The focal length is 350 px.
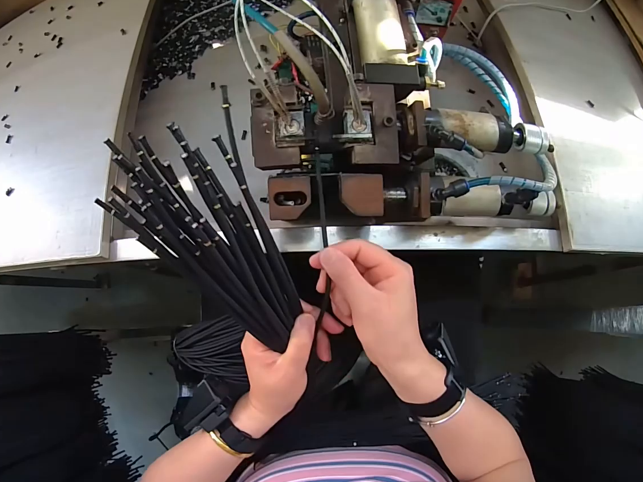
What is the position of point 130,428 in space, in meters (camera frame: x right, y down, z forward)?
(-0.656, 0.637, 0.940)

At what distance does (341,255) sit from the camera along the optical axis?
27.8cm

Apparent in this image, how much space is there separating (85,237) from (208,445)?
26.2cm

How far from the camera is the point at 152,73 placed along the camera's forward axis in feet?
1.568

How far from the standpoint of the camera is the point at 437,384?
275 mm

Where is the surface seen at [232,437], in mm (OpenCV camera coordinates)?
(-87, 196, 299)

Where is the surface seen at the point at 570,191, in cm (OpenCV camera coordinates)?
(29.4, -6.9, 33.1)

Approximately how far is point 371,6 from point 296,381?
1.193ft

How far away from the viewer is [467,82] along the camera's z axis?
18.57 inches

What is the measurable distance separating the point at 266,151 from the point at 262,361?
0.180m

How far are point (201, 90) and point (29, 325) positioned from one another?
1.320 metres

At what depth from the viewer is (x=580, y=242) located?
0.320 metres

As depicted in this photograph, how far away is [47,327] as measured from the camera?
1041 mm

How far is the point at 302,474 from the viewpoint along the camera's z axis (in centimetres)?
31.1

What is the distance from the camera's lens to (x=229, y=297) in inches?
9.26

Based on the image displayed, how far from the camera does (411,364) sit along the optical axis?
26.6 centimetres
